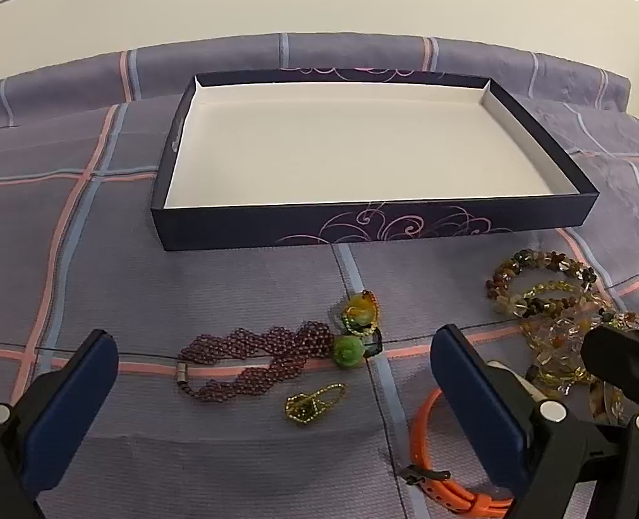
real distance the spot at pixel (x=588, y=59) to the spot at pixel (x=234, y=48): 21 in
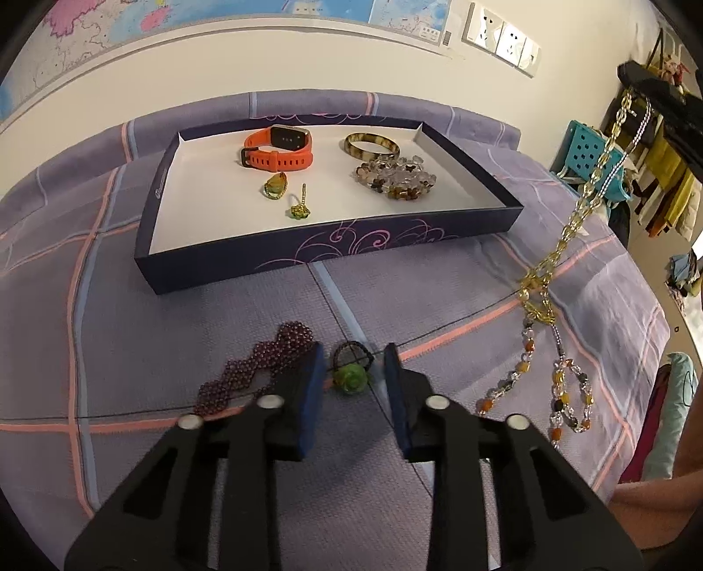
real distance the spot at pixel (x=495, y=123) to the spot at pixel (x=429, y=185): 16 in
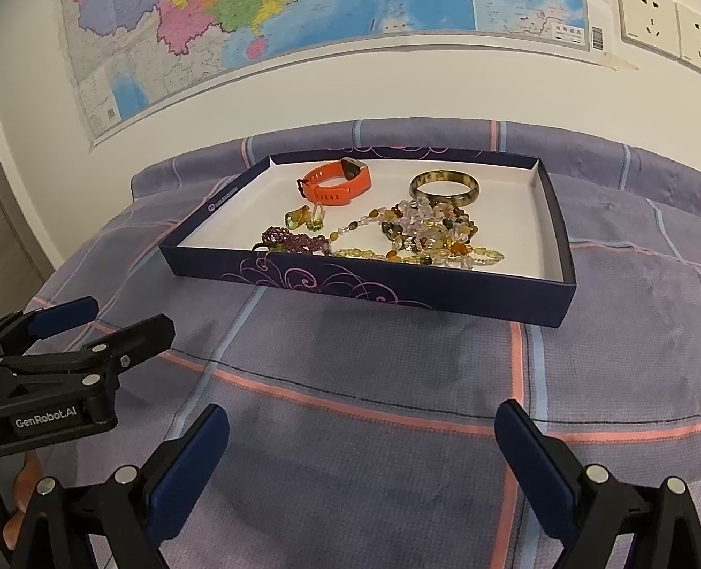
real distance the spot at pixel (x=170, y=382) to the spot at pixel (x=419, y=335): 6 in
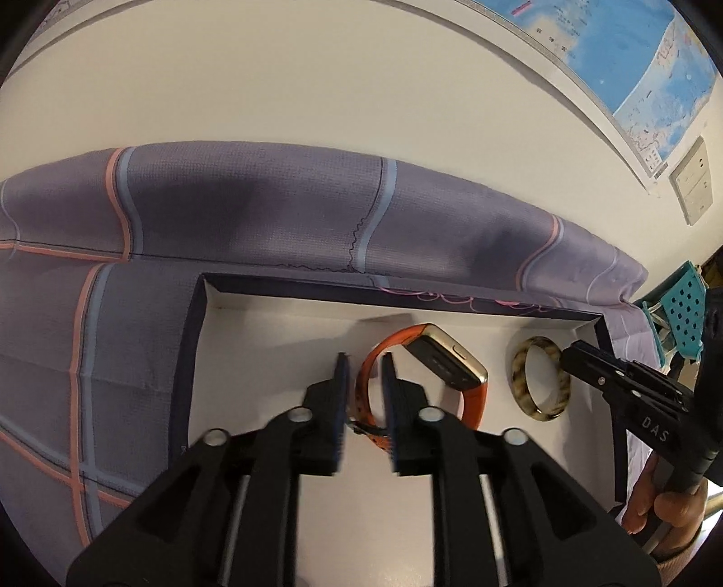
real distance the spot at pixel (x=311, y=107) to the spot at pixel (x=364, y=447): 7 in
